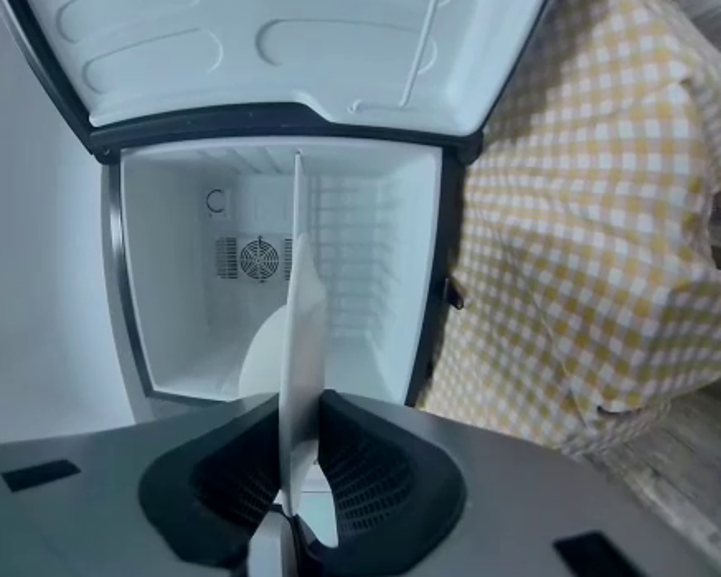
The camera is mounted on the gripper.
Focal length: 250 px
* **depth to the spot at pixel 482,182:** 28.5 centimeters
* **the spot at pixel 89,223 depth from viewpoint:** 88.0 centimeters
* **depth at the spot at pixel 507,203:** 24.9 centimeters
* **3D dist the spot at pixel 482,182 to the spot at pixel 291,37:** 25.5 centimeters
* **the spot at pixel 248,140 depth from viewpoint:** 23.9 centimeters
